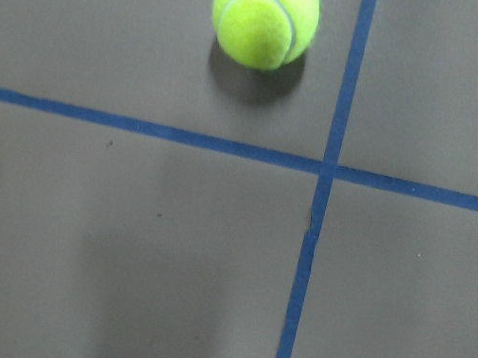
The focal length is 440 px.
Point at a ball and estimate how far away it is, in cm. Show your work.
Position in the image: (266, 8)
Endpoints: (213, 19), (318, 19)
Size in the image = 318 - 213 = 105 px
Physical size: about 6.6 cm
Distance = focal length * physical size / size in the image = 440 * 6.6 / 105 = 27.7 cm
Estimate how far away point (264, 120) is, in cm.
31.6
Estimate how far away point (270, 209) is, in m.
0.313
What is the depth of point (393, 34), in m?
0.308
